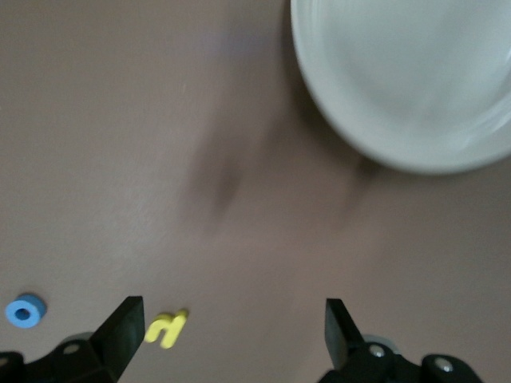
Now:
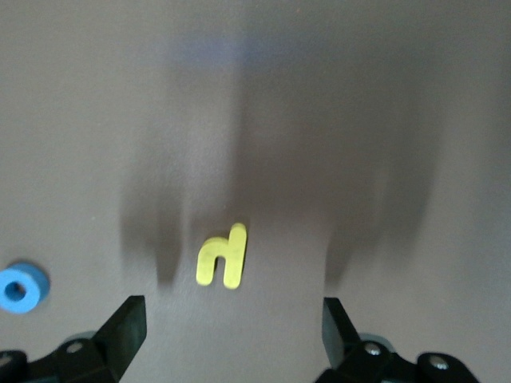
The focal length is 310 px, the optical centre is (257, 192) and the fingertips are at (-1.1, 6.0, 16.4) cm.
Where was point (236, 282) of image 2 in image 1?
[170, 345]
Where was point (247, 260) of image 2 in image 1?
[180, 333]
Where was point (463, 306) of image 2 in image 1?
out of view
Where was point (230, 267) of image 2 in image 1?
[169, 336]
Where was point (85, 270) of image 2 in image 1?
[73, 307]
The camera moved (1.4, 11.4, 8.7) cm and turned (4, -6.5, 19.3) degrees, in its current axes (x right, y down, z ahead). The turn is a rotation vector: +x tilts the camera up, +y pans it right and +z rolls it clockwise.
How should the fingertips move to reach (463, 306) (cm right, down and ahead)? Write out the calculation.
Match in image 1: out of view, so can't triangulate
Depth by eye ≈ 17.4 cm
Right of the camera ≈ 11.7 cm
Down from the camera ≈ 6.5 cm
From the fingertips = (right, down, depth) − fingertips = (11.7, 6.5, 17.4) − (-1.1, 6.0, 16.4) = (12.8, 0.5, 1.0) cm
Would the fingertips close on that exact spot? no
